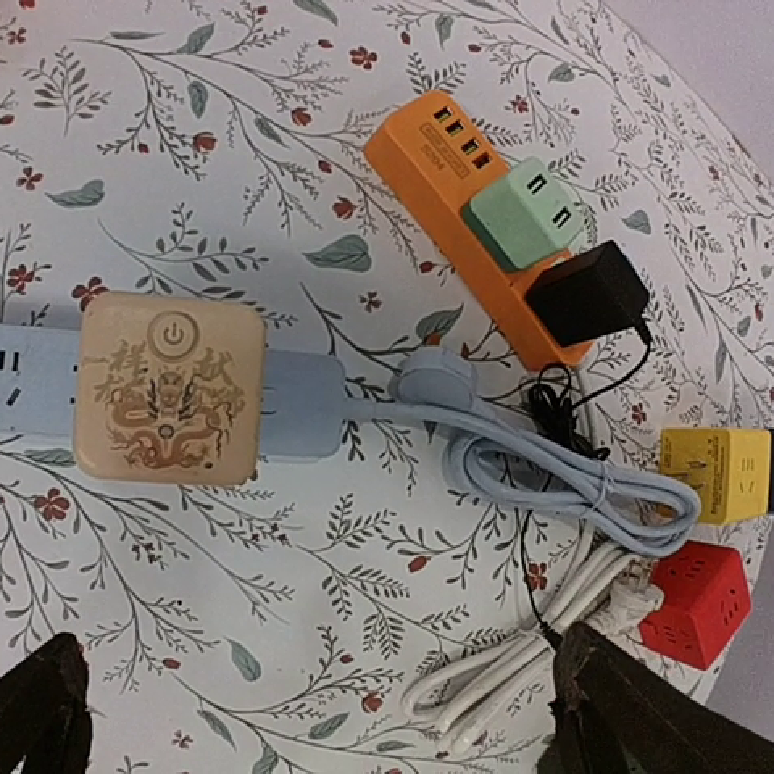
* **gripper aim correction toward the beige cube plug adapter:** left 4.3 cm, then up 2.6 cm
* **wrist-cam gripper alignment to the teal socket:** right 9.0 cm, then up 6.1 cm
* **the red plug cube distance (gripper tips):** 29.3 cm
